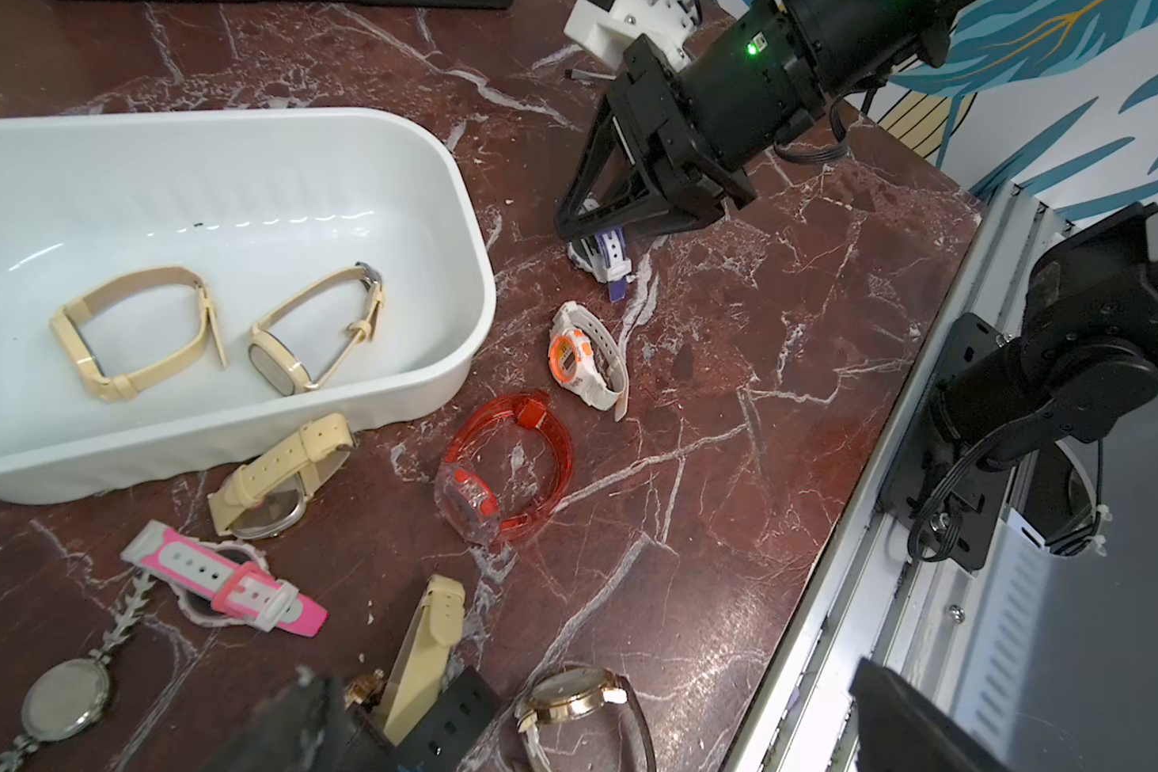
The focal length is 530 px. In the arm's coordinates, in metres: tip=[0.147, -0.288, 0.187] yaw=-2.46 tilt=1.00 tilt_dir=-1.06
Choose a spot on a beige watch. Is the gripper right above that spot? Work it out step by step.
Beige watch: pixel (280, 483)
Where the gripper would land: (506, 699)
Gap right in the image: about -0.103 m
Gap up in the image: about 0.077 m
Image right, in the arm's axes = (cos(yaw), sin(yaw)) = (cos(-2.46), sin(-2.46)) = (-0.777, -0.630)
Image up, in the arm's axes = (-sin(yaw), cos(yaw)) = (0.630, -0.777)
Move = gap right * image right + gap up * image up = -0.103 * (-0.777, -0.630) + 0.077 * (0.630, -0.777) = (0.129, 0.005) m
New position = tip + move = (0.147, -0.288) + (0.129, 0.005) = (0.276, -0.283) m
Distance to move = sqrt(0.129^2 + 0.005^2) = 0.129 m
Lined up (within 0.02 m)? 0.129 >= 0.02, so no
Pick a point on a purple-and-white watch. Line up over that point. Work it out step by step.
Purple-and-white watch: pixel (608, 259)
Where the gripper would land: (506, 699)
Gap right in the image: about 0.049 m
Gap up in the image: about 0.238 m
Image right, in the arm's axes = (cos(yaw), sin(yaw)) = (cos(-2.46), sin(-2.46)) = (-0.777, -0.630)
Image up, in the arm's axes = (-sin(yaw), cos(yaw)) = (0.630, -0.777)
Move = gap right * image right + gap up * image up = 0.049 * (-0.777, -0.630) + 0.238 * (0.630, -0.777) = (0.112, -0.216) m
New position = tip + move = (0.147, -0.288) + (0.112, -0.216) = (0.259, -0.504) m
Distance to move = sqrt(0.112^2 + (-0.216)^2) = 0.243 m
Lined up to begin with (within 0.02 m)? 0.243 >= 0.02, so no
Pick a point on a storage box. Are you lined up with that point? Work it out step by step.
Storage box: pixel (85, 205)
Where the gripper would land: (506, 699)
Gap right in the image: about -0.235 m
Gap up in the image: about 0.213 m
Image right, in the arm's axes = (cos(yaw), sin(yaw)) = (cos(-2.46), sin(-2.46)) = (-0.777, -0.630)
Image up, in the arm's axes = (-sin(yaw), cos(yaw)) = (0.630, -0.777)
Move = gap right * image right + gap up * image up = -0.235 * (-0.777, -0.630) + 0.213 * (0.630, -0.777) = (0.317, -0.017) m
New position = tip + move = (0.147, -0.288) + (0.317, -0.017) = (0.464, -0.305) m
Distance to move = sqrt(0.317^2 + (-0.017)^2) = 0.317 m
Lined up (within 0.02 m)? 0.317 >= 0.02, so no
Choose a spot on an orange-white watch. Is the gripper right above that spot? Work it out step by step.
Orange-white watch: pixel (583, 357)
Where the gripper would land: (506, 699)
Gap right in the image: about 0.032 m
Gap up in the image: about 0.160 m
Image right, in the arm's axes = (cos(yaw), sin(yaw)) = (cos(-2.46), sin(-2.46)) = (-0.777, -0.630)
Image up, in the arm's axes = (-sin(yaw), cos(yaw)) = (0.630, -0.777)
Move = gap right * image right + gap up * image up = 0.032 * (-0.777, -0.630) + 0.160 * (0.630, -0.777) = (0.076, -0.144) m
New position = tip + move = (0.147, -0.288) + (0.076, -0.144) = (0.223, -0.432) m
Distance to move = sqrt(0.076^2 + (-0.144)^2) = 0.163 m
Lined up (within 0.02 m)? 0.163 >= 0.02, so no
